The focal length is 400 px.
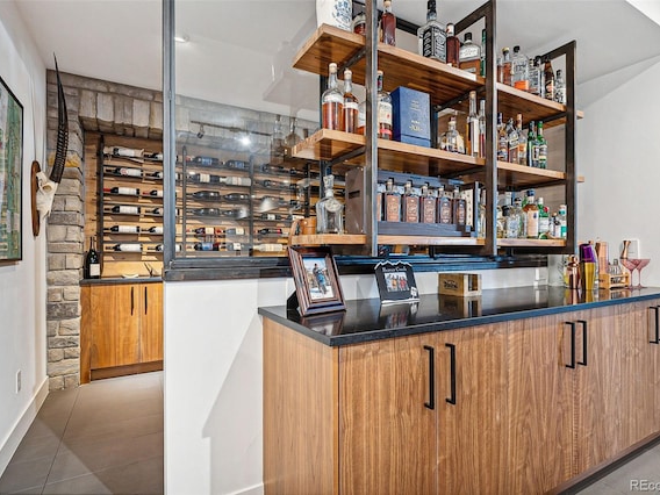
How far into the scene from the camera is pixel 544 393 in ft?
5.44

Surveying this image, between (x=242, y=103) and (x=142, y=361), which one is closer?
(x=242, y=103)

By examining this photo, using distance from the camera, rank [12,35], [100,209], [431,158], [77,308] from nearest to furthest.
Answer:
[431,158] < [12,35] < [77,308] < [100,209]

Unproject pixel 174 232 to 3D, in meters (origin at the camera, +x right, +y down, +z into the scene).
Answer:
(-0.64, -0.06, 1.66)

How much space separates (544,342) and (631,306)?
75 centimetres

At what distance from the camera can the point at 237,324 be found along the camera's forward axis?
1686mm

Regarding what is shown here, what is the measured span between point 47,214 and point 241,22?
209 cm

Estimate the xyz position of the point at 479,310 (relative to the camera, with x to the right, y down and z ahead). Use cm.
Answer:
(60, 25, 161)

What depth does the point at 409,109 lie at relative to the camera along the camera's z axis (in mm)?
1802

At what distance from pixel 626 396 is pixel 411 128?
1722mm

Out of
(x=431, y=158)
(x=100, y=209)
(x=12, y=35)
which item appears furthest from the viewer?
(x=100, y=209)

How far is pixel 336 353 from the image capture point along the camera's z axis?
1.18 metres

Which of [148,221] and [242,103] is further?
[148,221]

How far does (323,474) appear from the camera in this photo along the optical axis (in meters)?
1.24

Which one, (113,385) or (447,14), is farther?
(113,385)

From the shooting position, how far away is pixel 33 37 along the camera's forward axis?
9.12 feet

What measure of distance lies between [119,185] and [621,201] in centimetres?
438

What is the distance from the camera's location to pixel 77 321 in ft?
11.1

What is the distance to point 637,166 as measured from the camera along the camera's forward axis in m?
2.64

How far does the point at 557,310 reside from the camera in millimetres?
1682

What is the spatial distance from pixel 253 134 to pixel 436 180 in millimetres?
975

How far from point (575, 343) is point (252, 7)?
2.25m

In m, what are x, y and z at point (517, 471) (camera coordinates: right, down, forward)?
(0.74, 0.88, 1.58)
